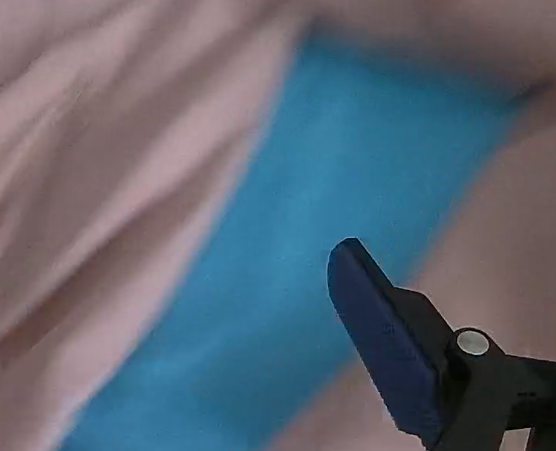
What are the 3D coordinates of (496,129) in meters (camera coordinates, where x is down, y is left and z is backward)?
(-0.036, -0.099, -0.191)

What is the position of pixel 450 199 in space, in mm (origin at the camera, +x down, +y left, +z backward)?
(-7, -71, -184)

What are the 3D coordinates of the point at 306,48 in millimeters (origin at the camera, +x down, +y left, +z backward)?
(-87, -17, -228)

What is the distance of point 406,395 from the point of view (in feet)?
0.279

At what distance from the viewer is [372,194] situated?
192 mm

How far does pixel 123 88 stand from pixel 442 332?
0.181m

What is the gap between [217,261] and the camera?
0.606 ft

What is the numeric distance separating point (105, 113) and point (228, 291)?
0.330 feet

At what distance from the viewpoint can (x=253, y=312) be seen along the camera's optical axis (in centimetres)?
17.4

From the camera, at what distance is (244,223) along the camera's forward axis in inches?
7.56

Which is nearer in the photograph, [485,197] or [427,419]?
[427,419]

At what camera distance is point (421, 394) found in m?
0.080

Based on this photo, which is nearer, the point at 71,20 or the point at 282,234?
the point at 282,234

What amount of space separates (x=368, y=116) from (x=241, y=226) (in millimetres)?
76

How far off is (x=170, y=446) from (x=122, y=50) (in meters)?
0.183

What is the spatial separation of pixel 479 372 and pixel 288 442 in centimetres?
9.4

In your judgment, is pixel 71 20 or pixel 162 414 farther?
pixel 71 20

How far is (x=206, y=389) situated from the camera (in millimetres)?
162

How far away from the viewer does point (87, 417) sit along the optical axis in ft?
0.528

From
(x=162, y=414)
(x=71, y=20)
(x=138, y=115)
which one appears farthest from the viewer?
(x=71, y=20)

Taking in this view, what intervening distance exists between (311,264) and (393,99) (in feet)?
0.283

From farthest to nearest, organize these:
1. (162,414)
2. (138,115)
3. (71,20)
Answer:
(71,20)
(138,115)
(162,414)

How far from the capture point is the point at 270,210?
0.636 feet
